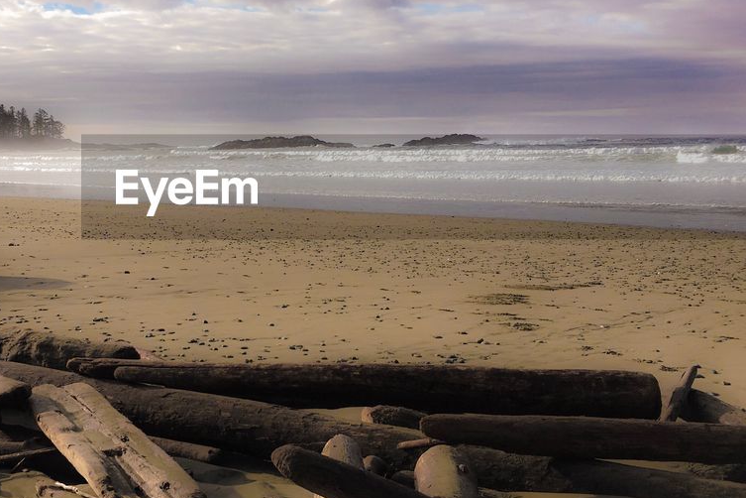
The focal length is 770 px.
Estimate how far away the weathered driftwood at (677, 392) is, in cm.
503.9
